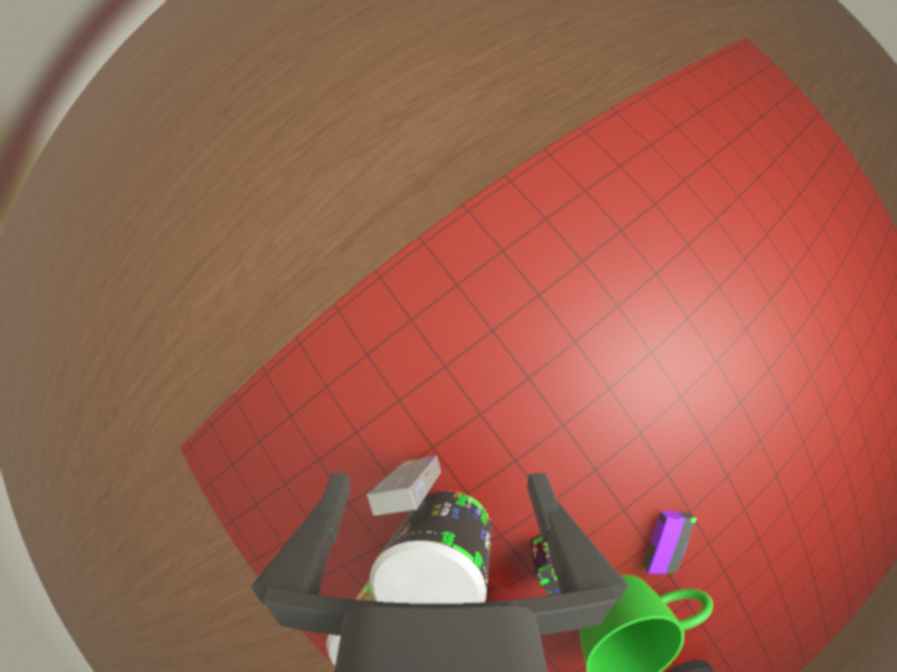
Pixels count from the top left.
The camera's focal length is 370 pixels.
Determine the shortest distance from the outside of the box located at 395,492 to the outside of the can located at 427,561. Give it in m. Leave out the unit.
0.016
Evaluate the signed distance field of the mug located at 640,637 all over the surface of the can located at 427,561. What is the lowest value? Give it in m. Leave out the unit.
0.106
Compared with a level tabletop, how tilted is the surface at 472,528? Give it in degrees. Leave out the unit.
90
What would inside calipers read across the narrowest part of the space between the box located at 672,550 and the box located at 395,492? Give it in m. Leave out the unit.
0.204
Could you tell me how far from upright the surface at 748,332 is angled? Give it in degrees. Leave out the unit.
90
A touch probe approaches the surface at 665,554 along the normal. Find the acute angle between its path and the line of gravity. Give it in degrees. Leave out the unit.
0
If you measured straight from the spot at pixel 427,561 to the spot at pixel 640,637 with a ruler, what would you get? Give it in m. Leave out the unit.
0.248
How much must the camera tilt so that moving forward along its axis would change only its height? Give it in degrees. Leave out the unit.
10
